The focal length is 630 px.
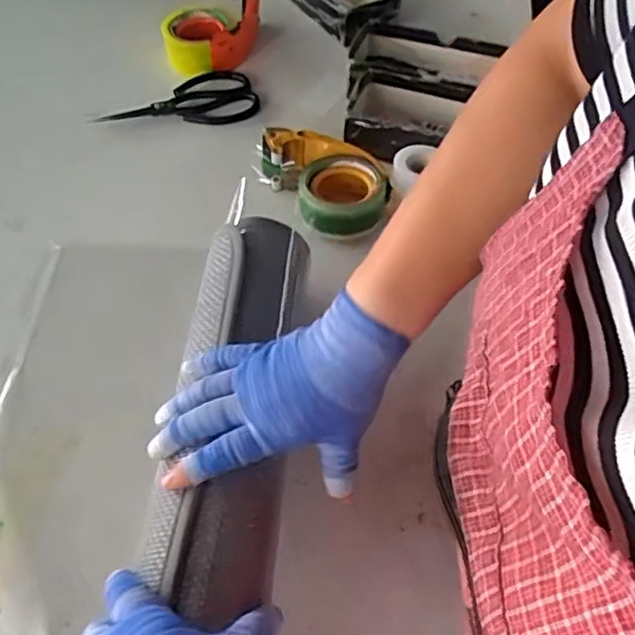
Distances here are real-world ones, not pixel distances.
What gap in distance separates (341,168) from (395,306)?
0.350 meters

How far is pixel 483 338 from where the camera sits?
0.302 m

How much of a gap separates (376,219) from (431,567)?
36.0cm

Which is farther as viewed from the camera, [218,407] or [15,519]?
[15,519]

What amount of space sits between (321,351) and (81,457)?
0.262 m

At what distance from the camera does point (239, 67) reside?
2.917 ft

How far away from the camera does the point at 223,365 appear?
0.461 meters

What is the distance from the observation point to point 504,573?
243 millimetres

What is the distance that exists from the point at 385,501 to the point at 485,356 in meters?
0.258

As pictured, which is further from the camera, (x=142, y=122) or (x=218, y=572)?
(x=142, y=122)

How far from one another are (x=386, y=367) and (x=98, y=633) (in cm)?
23.3

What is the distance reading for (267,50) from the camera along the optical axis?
0.929 m

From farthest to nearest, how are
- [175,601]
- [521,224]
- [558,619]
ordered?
[175,601]
[521,224]
[558,619]

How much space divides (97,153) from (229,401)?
52.6 centimetres

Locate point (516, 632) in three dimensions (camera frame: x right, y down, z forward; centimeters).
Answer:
(7.1, 11.2, 22.4)

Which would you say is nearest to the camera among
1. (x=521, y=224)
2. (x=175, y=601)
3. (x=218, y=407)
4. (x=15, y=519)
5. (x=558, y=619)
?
(x=558, y=619)

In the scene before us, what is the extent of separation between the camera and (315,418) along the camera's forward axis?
0.415 m

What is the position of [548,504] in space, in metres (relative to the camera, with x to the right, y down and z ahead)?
(0.076, 0.062, 0.208)

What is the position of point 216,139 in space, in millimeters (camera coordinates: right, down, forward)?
(-132, -232, 823)

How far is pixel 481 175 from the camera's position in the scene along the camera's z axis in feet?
1.316

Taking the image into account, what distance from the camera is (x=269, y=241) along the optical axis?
585mm

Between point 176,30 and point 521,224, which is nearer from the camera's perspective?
point 521,224

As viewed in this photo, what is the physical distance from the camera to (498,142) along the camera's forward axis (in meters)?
0.396
